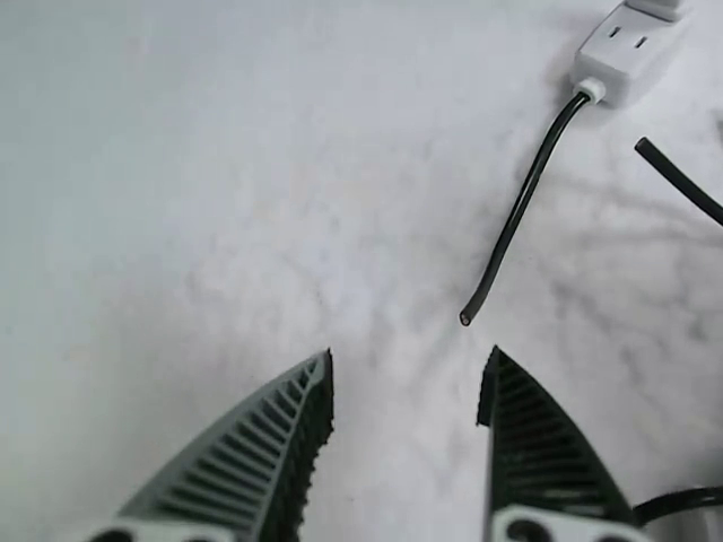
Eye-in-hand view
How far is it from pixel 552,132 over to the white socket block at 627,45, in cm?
I get 4.4 cm.

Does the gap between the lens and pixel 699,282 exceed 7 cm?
yes

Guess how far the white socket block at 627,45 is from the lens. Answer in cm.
19.3 cm, roughly.

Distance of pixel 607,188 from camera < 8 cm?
no

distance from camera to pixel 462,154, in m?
Roughly 0.201 m.

